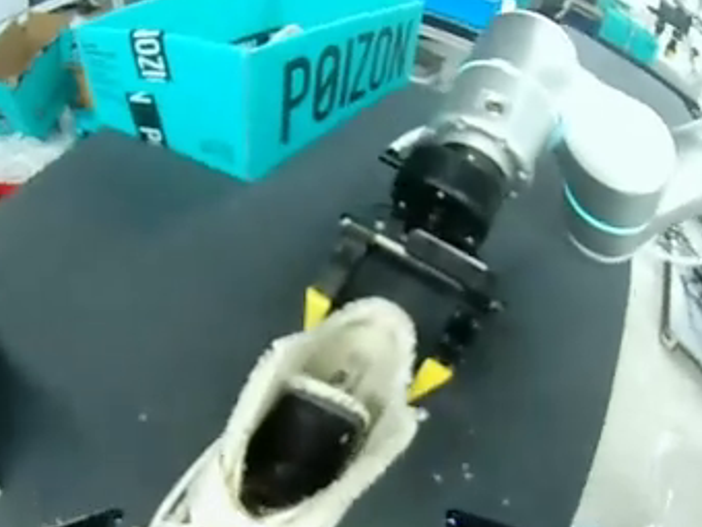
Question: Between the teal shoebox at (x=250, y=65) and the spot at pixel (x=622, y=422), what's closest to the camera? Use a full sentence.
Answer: Comparing the teal shoebox at (x=250, y=65) with the spot at pixel (x=622, y=422), the nearer to the camera is the teal shoebox at (x=250, y=65).

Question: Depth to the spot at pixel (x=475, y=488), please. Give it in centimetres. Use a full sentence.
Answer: In camera coordinates, the spot at pixel (x=475, y=488) has a depth of 28.3 cm.

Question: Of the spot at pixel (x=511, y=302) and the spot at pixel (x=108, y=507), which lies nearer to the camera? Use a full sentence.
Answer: Comparing the spot at pixel (x=511, y=302) and the spot at pixel (x=108, y=507), the smaller distance from the camera belongs to the spot at pixel (x=108, y=507).

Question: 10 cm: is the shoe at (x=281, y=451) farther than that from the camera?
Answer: Yes

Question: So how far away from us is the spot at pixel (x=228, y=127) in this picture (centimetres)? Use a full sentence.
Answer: The spot at pixel (x=228, y=127) is at a depth of 40.8 cm.

